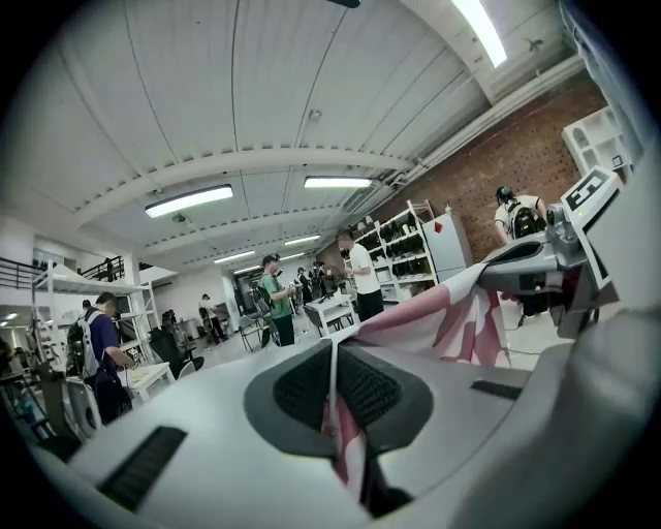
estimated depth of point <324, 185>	2.21 m
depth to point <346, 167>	2.46 m
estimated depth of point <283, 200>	2.94 m
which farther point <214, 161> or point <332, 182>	point <332, 182>
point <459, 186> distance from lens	2.09 m
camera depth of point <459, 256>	2.00 m
